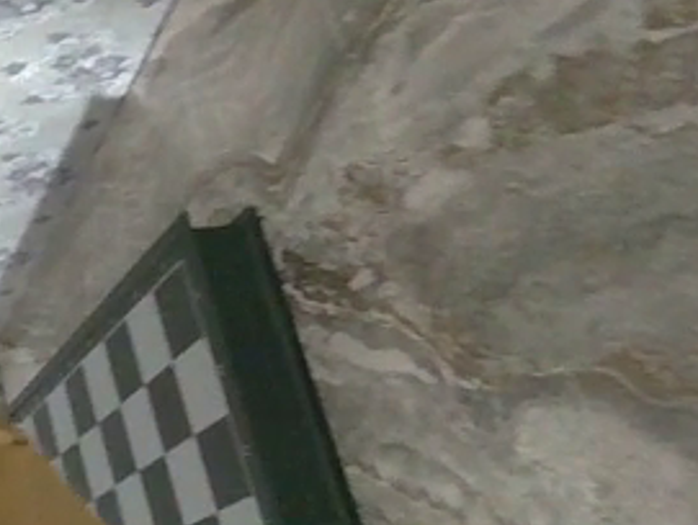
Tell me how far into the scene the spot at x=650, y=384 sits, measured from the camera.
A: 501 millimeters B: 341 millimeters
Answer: B
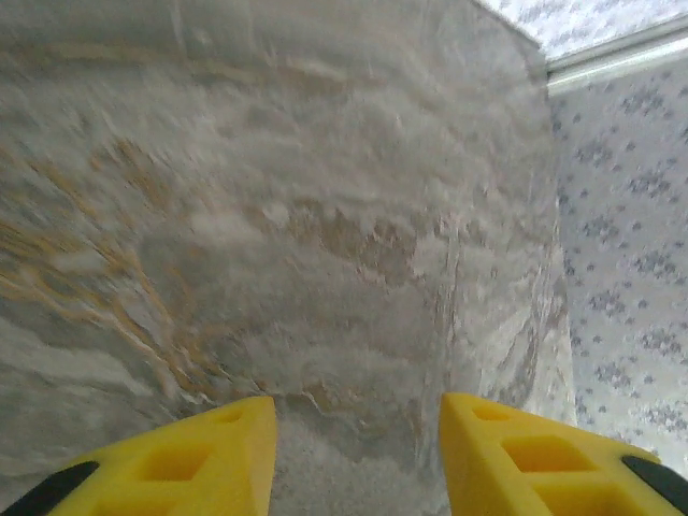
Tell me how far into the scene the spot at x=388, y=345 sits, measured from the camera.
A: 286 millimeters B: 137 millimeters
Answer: A
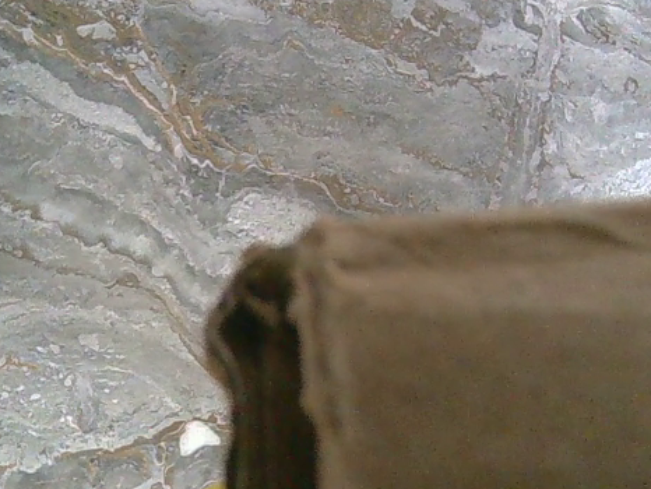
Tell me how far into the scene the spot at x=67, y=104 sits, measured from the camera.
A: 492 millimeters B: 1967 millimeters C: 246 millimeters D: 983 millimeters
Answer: C
